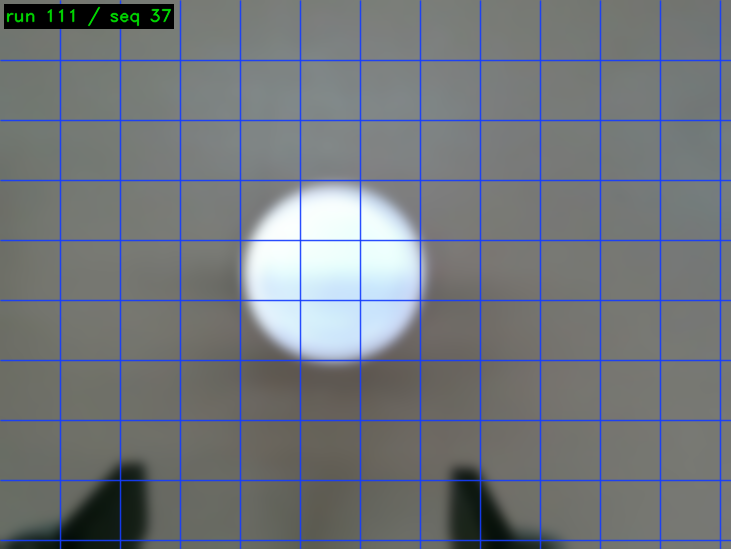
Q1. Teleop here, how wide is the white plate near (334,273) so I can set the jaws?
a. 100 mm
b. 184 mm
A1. b

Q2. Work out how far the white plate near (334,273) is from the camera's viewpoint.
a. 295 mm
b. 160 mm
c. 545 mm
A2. c

